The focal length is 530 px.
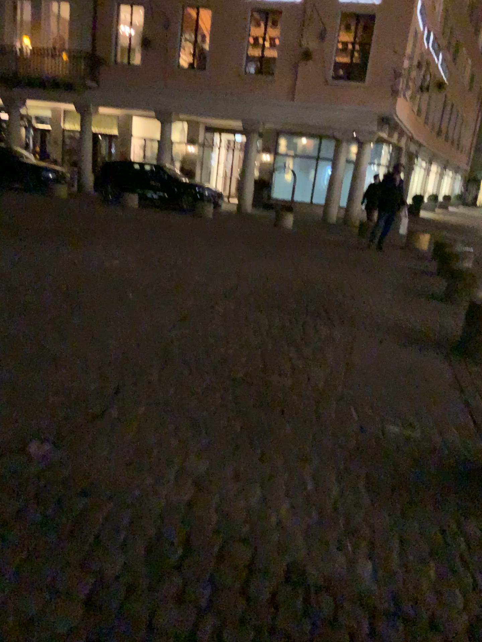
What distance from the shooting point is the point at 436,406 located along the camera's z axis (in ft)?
10.2

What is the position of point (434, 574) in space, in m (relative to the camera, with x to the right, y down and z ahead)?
(0.61, 0.82, 1.69)

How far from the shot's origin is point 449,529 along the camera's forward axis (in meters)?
1.93

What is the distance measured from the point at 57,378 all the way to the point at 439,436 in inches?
77.3

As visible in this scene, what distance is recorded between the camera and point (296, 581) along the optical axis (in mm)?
1581

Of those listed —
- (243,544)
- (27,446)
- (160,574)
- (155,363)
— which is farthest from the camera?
(155,363)

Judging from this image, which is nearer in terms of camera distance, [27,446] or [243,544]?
[243,544]

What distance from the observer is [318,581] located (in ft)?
5.21

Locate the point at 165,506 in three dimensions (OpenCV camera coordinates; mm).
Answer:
(-256, 663, 1833)

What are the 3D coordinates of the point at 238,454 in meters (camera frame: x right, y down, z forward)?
(-0.01, 0.59, 2.25)

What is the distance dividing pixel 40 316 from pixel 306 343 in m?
1.89

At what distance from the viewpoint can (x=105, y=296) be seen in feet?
14.3

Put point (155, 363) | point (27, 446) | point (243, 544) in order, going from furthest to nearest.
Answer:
point (155, 363), point (27, 446), point (243, 544)

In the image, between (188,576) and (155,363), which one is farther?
(155,363)

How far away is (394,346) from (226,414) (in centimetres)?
204

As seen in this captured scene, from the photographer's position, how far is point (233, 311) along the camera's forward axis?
4.52 meters

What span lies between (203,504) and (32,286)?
303 centimetres

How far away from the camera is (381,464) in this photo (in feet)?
7.63

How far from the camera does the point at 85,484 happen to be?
6.22 feet

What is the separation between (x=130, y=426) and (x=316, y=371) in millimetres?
1433

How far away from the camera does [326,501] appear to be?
78.6 inches

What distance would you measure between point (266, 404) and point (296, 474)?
0.67 metres
